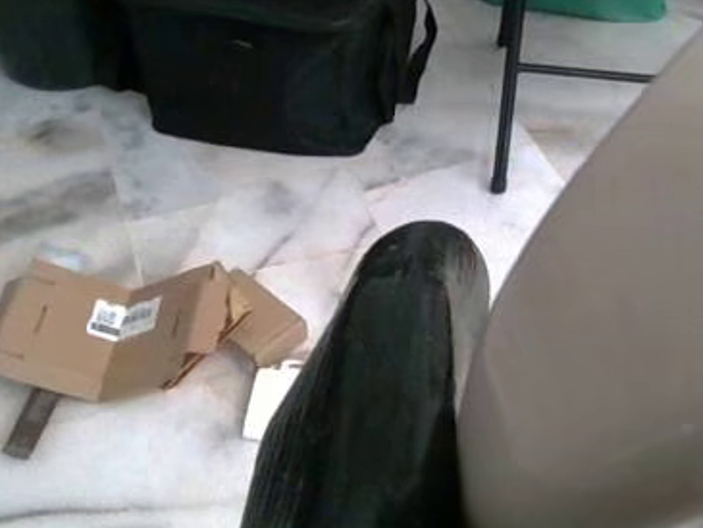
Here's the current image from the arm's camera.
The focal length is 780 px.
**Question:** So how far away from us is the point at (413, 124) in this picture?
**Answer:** Approximately 123 cm.

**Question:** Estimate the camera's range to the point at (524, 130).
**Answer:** Approximately 123 cm.

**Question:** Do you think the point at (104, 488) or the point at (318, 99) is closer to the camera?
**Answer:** The point at (104, 488).

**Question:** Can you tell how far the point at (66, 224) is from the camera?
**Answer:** Approximately 110 cm.

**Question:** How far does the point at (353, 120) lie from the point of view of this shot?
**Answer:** Approximately 114 cm.

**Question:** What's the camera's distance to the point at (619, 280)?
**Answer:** Approximately 7 cm.

